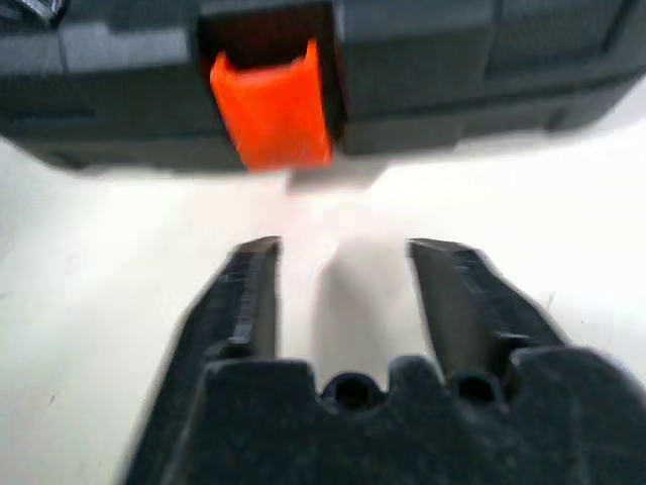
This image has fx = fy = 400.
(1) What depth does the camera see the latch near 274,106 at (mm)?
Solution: 97 millimetres
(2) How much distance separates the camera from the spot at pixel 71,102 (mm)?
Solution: 109 millimetres
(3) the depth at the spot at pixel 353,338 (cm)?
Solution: 11.4 centimetres
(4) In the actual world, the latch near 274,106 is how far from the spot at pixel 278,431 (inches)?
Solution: 2.9 inches
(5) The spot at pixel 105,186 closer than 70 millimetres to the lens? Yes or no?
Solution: no
